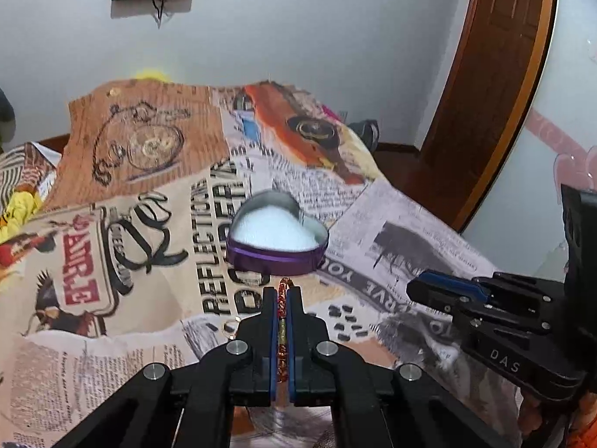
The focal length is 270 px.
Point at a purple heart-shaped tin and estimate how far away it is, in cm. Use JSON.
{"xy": [244, 256], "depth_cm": 24.7}
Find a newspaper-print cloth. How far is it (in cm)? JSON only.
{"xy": [116, 280], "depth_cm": 23.5}
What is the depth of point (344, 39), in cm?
129.8
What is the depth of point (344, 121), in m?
1.741
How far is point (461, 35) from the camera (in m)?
1.295
